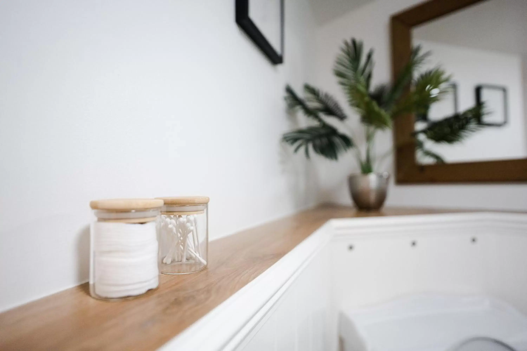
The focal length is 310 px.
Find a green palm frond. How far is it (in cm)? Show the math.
Pixel: (359, 83)
Edges: (344, 41), (377, 128)
Apparent size = √((377 - 344)² + (128 - 41)²) = 93 px
True size ≈ 30.0 cm
Depth = focal length · true size / apparent size = 310 · 30.0 / 93 = 100.0 cm
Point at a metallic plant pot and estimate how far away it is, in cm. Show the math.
Pixel: (369, 189)
Edges: (351, 193), (387, 184)
Apparent size = √((387 - 351)² + (193 - 184)²) = 37 px
True size ≈ 12.2 cm
Depth = focal length · true size / apparent size = 310 · 12.2 / 37 = 102.2 cm
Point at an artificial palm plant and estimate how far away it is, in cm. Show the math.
Pixel: (376, 108)
Edges: (290, 108), (481, 106)
Apparent size = √((481 - 290)² + (108 - 106)²) = 191 px
True size ≈ 62.3 cm
Depth = focal length · true size / apparent size = 310 · 62.3 / 191 = 101.1 cm
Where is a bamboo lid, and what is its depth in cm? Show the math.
Pixel: (126, 204)
Edges: (89, 204), (162, 203)
Apparent size = √((162 - 89)² + (204 - 203)²) = 73 px
True size ≈ 8.6 cm
Depth = focal length · true size / apparent size = 310 · 8.6 / 73 = 36.5 cm
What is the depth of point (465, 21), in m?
1.16
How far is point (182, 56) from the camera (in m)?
0.56
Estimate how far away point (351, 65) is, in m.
1.01
